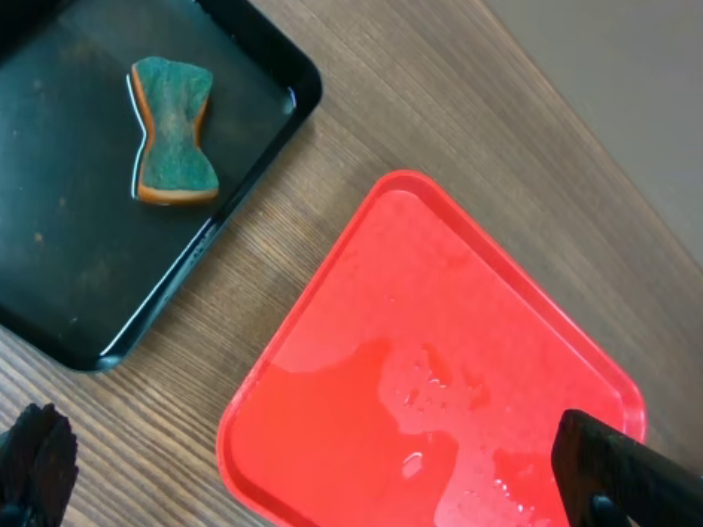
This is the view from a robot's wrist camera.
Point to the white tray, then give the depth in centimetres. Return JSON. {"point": null, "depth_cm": null}
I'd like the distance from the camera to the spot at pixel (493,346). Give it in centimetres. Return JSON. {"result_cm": 45.9}
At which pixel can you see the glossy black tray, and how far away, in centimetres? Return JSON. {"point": [14, 191], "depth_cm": 28.2}
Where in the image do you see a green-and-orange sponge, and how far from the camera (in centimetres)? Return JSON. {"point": [172, 130], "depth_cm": 30.7}
